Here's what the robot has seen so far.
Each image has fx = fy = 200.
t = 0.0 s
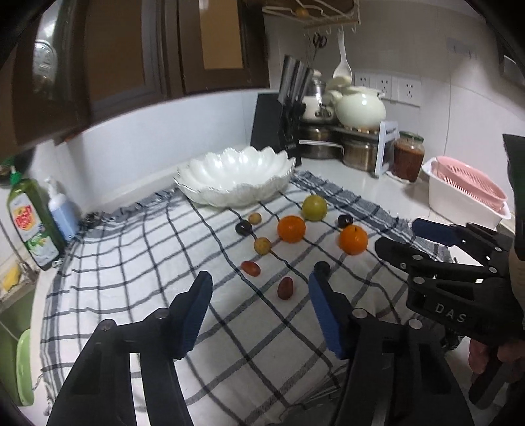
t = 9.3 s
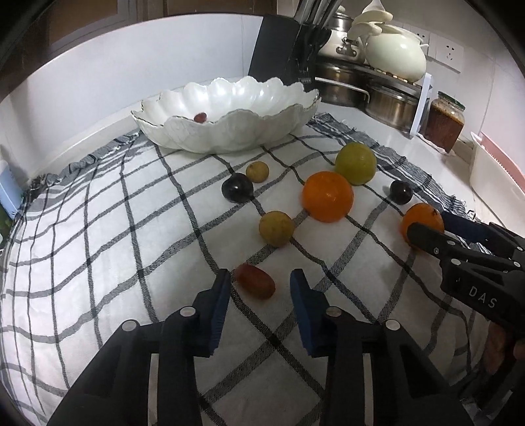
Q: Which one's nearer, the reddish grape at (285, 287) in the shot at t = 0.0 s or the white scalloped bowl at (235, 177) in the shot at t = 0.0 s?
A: Comparing the reddish grape at (285, 287) in the shot at t = 0.0 s and the white scalloped bowl at (235, 177) in the shot at t = 0.0 s, the smaller distance from the camera belongs to the reddish grape.
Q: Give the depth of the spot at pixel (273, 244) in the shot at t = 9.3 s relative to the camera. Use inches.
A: The spot at pixel (273, 244) in the shot at t = 9.3 s sits 5.8 inches from the camera.
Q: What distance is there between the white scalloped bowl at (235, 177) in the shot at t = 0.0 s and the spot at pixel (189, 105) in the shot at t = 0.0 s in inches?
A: The spot at pixel (189, 105) in the shot at t = 0.0 s lies at a distance from the white scalloped bowl at (235, 177) in the shot at t = 0.0 s of about 10.2 inches.
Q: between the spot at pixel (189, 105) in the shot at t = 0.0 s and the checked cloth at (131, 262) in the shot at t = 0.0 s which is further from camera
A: Of the spot at pixel (189, 105) in the shot at t = 0.0 s and the checked cloth at (131, 262) in the shot at t = 0.0 s, the camera is farther from the spot at pixel (189, 105) in the shot at t = 0.0 s.
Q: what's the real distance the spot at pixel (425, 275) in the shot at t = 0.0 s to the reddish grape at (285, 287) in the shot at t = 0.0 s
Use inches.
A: Taking depth into account, the spot at pixel (425, 275) in the shot at t = 0.0 s and the reddish grape at (285, 287) in the shot at t = 0.0 s are 6.6 inches apart.
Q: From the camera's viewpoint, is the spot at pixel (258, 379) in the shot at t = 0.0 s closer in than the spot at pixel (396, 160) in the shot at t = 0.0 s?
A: yep
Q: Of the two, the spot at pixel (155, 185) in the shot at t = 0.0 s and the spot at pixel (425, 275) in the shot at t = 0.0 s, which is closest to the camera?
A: Of the spot at pixel (155, 185) in the shot at t = 0.0 s and the spot at pixel (425, 275) in the shot at t = 0.0 s, the shallower in depth is the spot at pixel (425, 275) in the shot at t = 0.0 s.
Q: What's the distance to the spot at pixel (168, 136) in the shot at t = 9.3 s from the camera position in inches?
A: Relative to the camera, the spot at pixel (168, 136) in the shot at t = 9.3 s sits at a depth of 7.6 inches.
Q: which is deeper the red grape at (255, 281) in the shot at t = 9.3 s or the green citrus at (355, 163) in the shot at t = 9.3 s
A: Between the green citrus at (355, 163) in the shot at t = 9.3 s and the red grape at (255, 281) in the shot at t = 9.3 s, the one that lies farther from the camera is the green citrus.
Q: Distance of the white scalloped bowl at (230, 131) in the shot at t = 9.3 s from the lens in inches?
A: The white scalloped bowl at (230, 131) in the shot at t = 9.3 s sits 7.4 inches from the camera.
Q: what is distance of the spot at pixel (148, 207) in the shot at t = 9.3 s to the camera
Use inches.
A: The spot at pixel (148, 207) in the shot at t = 9.3 s sits 7.2 inches from the camera.
